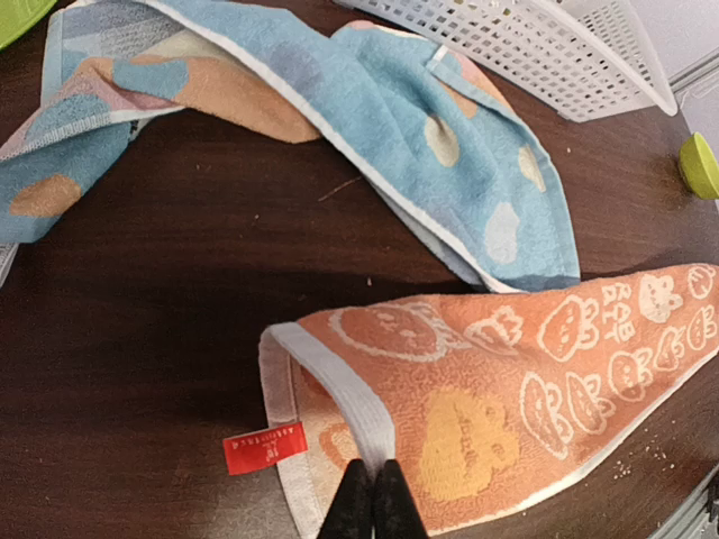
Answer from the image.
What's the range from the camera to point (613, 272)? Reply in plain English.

The distance between the lens and point (613, 272) is 301 millimetres.

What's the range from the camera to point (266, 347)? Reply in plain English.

The distance between the lens and point (266, 347) is 154 millimetres.

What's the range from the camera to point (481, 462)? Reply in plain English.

The distance between the lens and point (481, 462) is 126 millimetres.

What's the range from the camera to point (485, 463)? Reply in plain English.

The distance between the lens and point (485, 463) is 127 millimetres.

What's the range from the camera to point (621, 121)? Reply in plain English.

The distance between the lens and point (621, 121) is 385 millimetres.

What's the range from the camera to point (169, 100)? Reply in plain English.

The distance between the lens and point (169, 100) is 169 millimetres.

